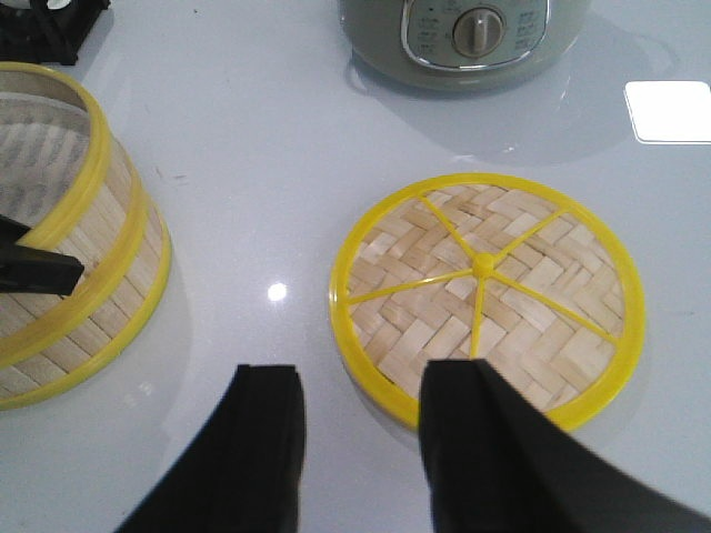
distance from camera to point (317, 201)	48.1 cm
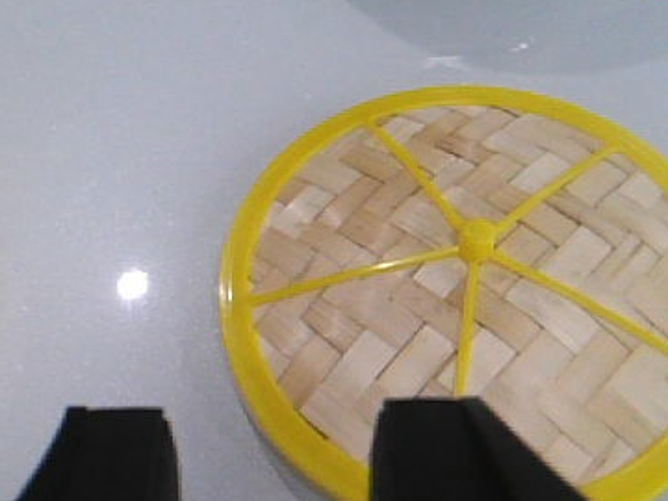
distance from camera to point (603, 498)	35.1 cm
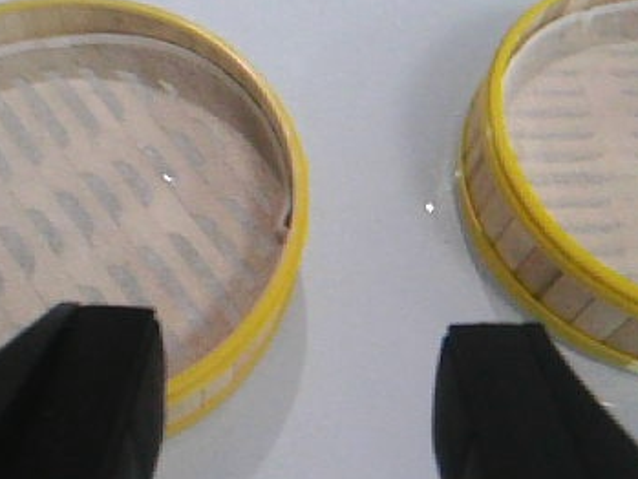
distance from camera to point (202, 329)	41.3 cm
